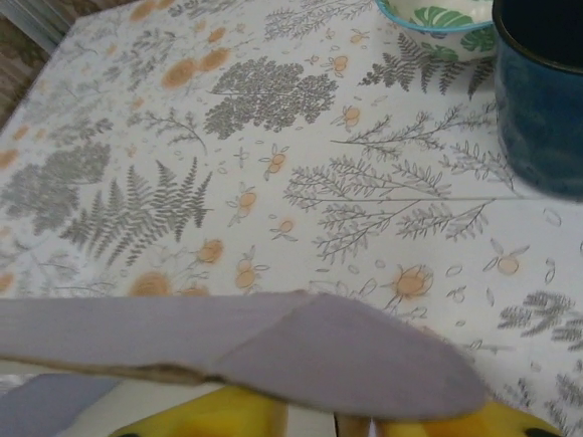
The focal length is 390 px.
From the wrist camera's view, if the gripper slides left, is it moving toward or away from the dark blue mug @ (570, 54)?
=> away from
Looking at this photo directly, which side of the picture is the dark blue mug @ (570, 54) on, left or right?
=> right
